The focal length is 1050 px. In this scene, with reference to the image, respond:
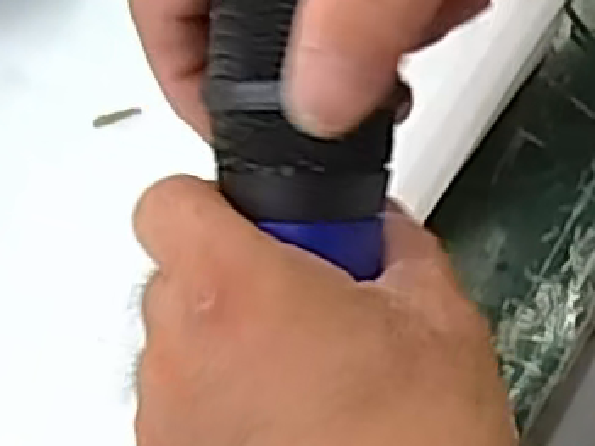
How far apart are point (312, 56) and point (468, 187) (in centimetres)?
19.3

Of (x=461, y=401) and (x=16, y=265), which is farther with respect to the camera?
(x=16, y=265)

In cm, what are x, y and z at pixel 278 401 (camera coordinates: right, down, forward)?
(-0.4, 3.7, 21.6)

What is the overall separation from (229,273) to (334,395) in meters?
0.035

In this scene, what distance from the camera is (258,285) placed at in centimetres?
22.4

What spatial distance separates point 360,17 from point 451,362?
0.075 meters

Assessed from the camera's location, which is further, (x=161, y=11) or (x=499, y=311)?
(x=499, y=311)

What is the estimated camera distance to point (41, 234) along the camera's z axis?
1.253 feet

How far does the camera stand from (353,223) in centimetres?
25.1

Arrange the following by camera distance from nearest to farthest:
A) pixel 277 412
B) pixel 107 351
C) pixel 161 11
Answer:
1. pixel 277 412
2. pixel 161 11
3. pixel 107 351

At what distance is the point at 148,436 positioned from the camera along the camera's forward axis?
238 mm

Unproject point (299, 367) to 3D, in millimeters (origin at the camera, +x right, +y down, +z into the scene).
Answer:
(0, 30, 216)

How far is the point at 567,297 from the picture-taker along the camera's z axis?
0.388 m

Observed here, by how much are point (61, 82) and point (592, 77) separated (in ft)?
0.675

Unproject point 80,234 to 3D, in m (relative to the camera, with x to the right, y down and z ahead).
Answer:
(-0.079, 0.005, 0.381)

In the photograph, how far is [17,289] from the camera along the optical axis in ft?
1.228

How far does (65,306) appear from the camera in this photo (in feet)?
1.216

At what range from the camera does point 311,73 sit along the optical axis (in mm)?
224

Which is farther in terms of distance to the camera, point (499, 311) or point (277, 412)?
point (499, 311)

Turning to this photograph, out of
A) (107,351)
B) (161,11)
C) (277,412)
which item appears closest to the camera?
(277,412)

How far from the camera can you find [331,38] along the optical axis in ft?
0.735
